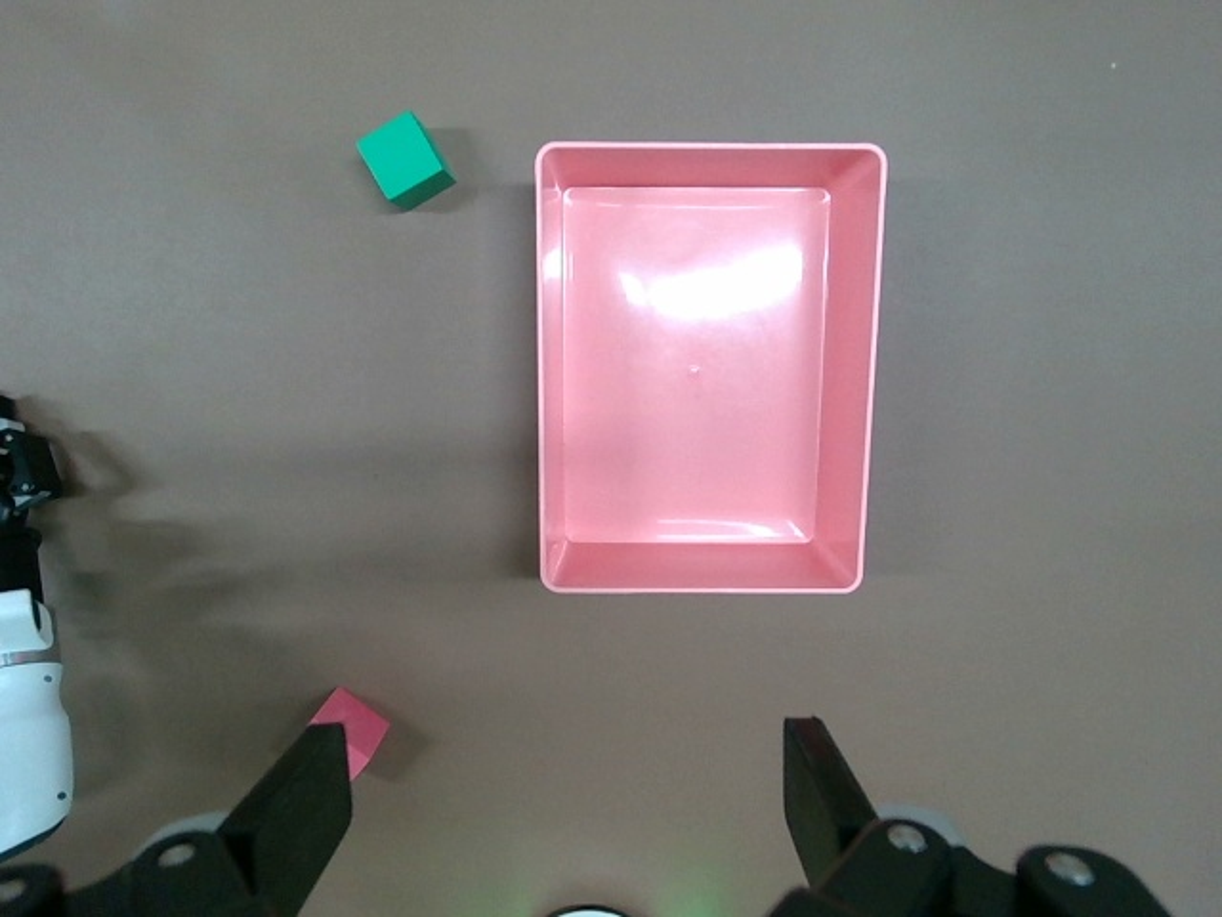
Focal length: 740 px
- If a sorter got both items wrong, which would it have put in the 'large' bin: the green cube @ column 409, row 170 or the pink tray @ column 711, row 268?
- the green cube
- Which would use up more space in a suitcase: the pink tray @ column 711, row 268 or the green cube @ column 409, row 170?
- the pink tray
